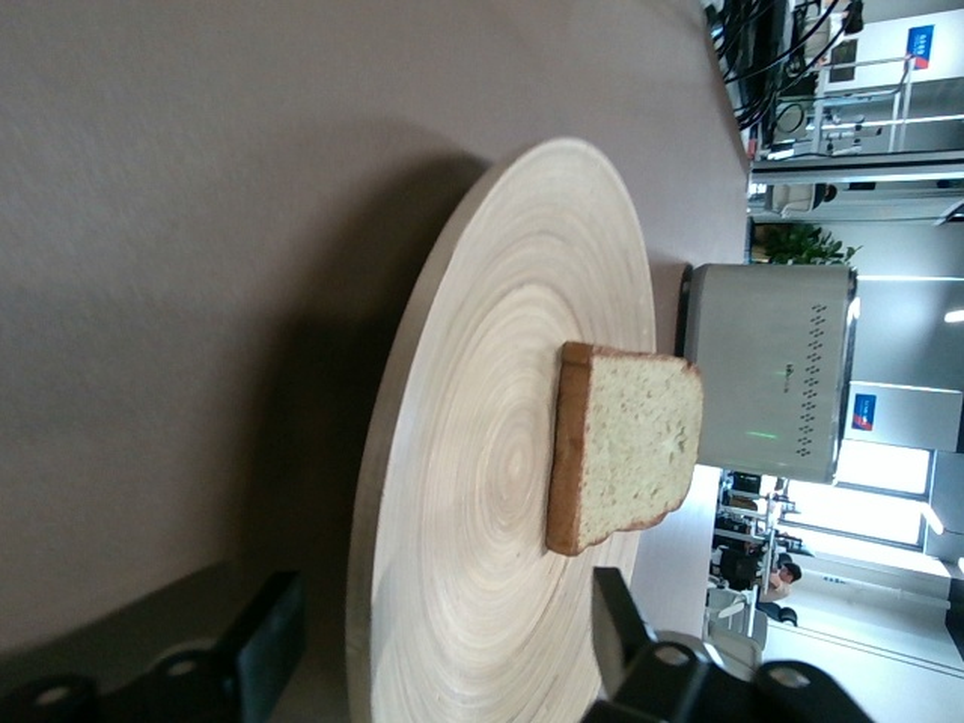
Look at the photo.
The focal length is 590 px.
end effector centering move for the bread: 4 inches right, 1 inch up
the bread forward offset from fingertips along the gripper's axis: 7 inches
